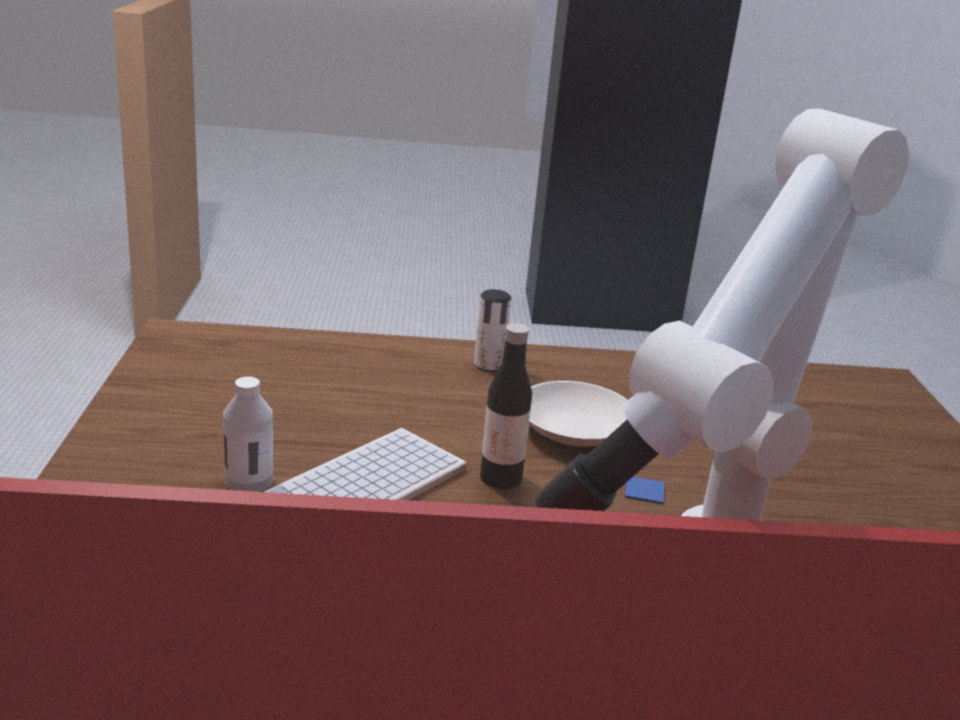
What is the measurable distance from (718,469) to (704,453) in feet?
0.987

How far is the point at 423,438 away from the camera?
148.1 centimetres

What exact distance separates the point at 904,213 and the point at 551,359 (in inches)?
128.24

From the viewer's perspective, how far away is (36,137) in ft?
16.941

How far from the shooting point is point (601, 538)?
0.869 m

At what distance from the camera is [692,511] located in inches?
51.17

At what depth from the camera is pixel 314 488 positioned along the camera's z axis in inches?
51.40

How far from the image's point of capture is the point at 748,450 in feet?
3.781

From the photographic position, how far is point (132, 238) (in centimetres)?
295.0

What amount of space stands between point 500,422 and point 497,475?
83 mm

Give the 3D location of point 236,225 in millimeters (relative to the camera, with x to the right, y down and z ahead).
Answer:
(-1023, -565, 4172)

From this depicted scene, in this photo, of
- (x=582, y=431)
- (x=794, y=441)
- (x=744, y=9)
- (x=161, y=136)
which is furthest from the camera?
(x=744, y=9)

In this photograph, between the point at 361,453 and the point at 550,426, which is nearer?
the point at 361,453

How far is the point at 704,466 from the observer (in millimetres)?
1477

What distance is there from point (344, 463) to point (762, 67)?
13.932 ft

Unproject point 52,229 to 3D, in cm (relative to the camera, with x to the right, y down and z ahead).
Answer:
(-169.5, -51.8, 393.9)

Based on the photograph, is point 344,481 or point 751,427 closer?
point 751,427
